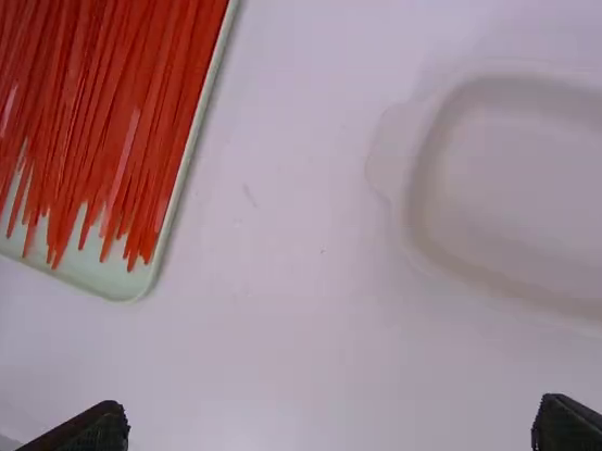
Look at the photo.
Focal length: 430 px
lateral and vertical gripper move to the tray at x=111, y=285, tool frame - 18 centimeters to the left, then 10 centimeters down
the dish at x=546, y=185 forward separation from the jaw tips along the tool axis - 21 centimeters
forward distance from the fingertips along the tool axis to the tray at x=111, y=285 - 24 centimeters
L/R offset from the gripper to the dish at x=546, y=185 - 14 centimeters to the right
